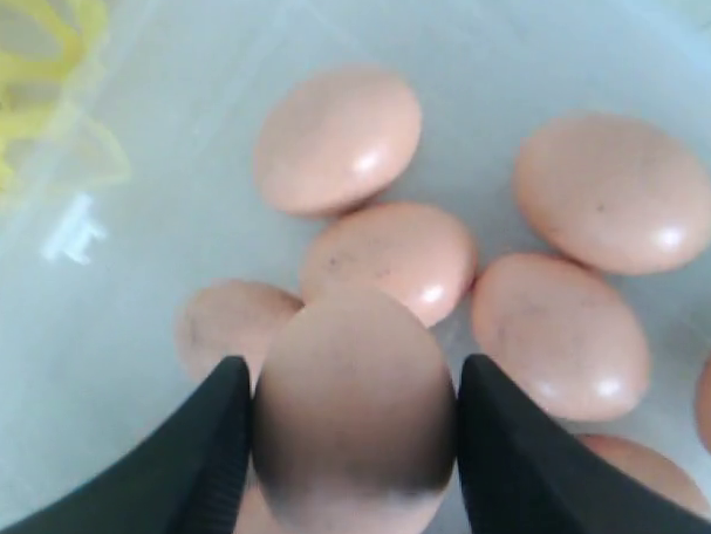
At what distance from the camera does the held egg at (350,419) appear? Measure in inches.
3.9 inches or so.
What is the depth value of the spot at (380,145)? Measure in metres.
The camera is 0.173 metres from the spot at (380,145).
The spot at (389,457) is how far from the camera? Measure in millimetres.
100 millimetres.
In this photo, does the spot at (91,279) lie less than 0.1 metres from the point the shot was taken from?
no
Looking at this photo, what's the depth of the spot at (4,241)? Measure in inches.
I'd estimate 10.1 inches.
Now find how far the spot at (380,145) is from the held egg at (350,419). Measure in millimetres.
~97 millimetres
